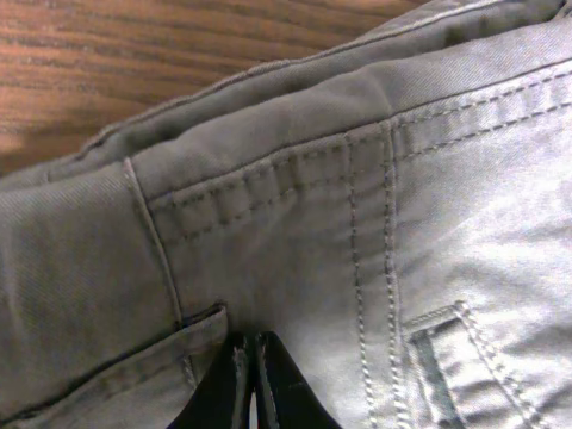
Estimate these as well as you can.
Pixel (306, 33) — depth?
10.7 centimeters
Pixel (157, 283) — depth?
9.4 centimeters
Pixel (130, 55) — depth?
9.7 centimeters
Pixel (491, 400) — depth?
13.0 centimeters
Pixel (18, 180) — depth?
9.1 centimeters
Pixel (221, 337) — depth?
10.1 centimeters
